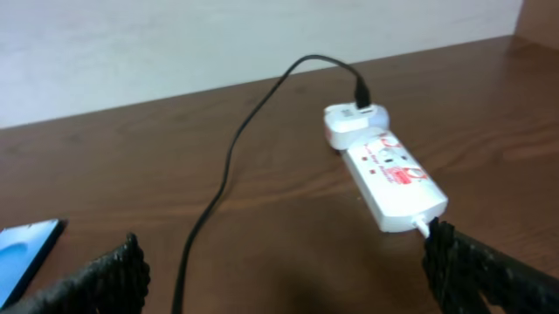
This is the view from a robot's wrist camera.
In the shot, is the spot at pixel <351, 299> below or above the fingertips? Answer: below
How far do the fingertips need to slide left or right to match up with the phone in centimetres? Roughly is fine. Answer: left 28 cm
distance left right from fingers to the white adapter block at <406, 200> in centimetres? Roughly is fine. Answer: right 11 cm
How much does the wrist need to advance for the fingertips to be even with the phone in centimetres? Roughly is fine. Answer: 17 cm
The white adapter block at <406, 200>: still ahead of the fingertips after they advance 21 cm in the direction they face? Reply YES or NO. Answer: NO
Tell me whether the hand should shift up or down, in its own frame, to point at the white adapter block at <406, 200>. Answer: down
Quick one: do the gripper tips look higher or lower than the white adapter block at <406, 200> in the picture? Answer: lower
